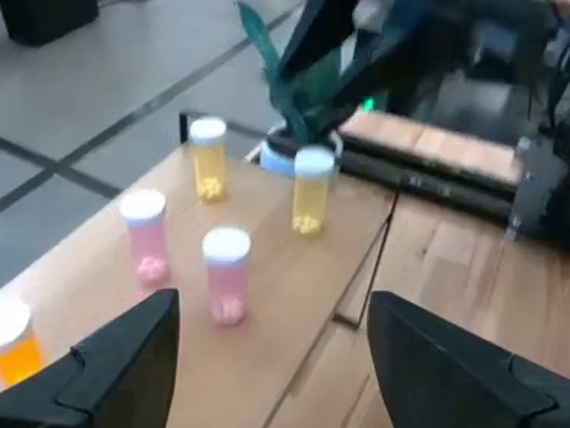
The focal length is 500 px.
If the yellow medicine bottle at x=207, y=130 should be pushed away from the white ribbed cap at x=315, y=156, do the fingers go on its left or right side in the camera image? right
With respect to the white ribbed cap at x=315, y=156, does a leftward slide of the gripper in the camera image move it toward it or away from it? away from it
